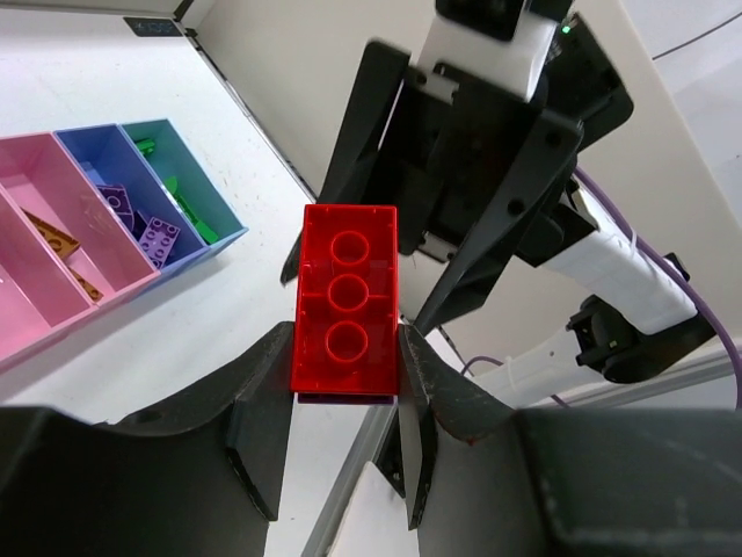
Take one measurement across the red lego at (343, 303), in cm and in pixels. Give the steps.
True span: about 3.1 cm
Opposite edges: (297, 303), (397, 303)
Apparent span = 397 - 297 = 100 px
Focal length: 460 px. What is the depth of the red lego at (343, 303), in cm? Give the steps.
Depth = focal length * true span / apparent span = 460 * 3.1 / 100 = 14.3 cm
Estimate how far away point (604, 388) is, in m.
0.876
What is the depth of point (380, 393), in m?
0.133
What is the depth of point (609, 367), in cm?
47.9
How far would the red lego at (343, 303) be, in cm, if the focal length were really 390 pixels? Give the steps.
Depth = focal length * true span / apparent span = 390 * 3.1 / 100 = 12.1 cm
